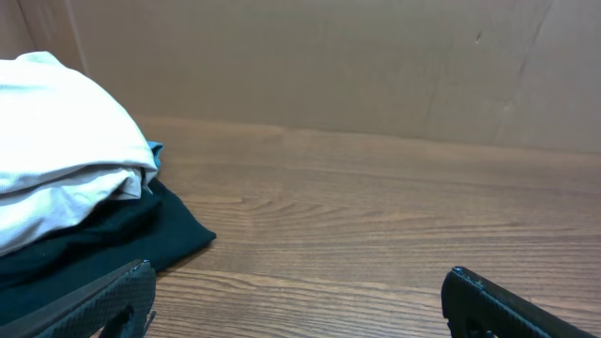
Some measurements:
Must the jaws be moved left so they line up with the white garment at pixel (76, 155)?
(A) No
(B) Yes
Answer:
(B)
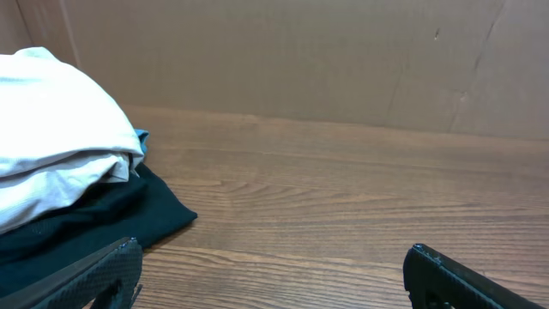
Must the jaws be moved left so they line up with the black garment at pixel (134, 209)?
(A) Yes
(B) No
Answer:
(A)
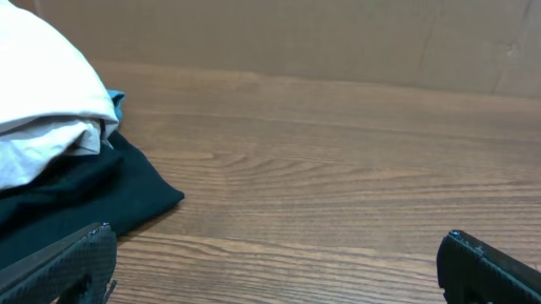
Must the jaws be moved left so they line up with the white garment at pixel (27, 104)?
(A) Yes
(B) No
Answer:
(A)
